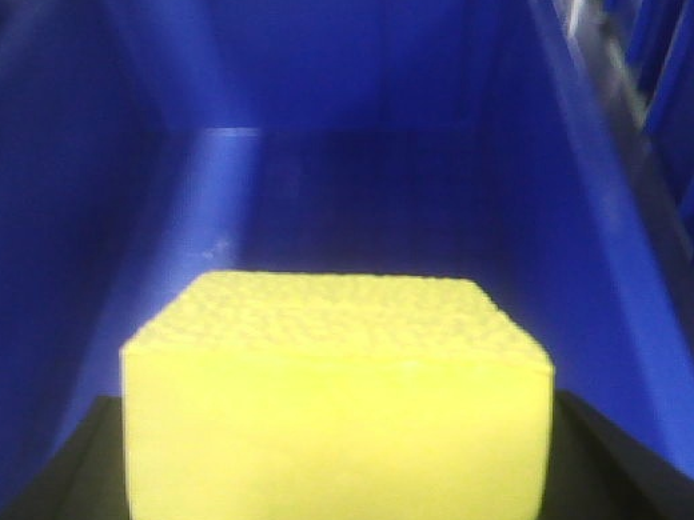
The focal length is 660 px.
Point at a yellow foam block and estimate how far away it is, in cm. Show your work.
Pixel: (338, 442)
Edges: (124, 436), (550, 436)
Apparent span = 550 - 124 = 426 px
Real span ≈ 5.2 cm
Depth = focal length · real span / apparent span = 660 · 5.2 / 426 = 8.1 cm
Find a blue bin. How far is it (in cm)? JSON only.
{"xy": [346, 188], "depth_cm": 56.4}
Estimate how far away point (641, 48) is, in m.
0.597
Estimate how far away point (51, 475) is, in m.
0.086
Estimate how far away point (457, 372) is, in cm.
7.8
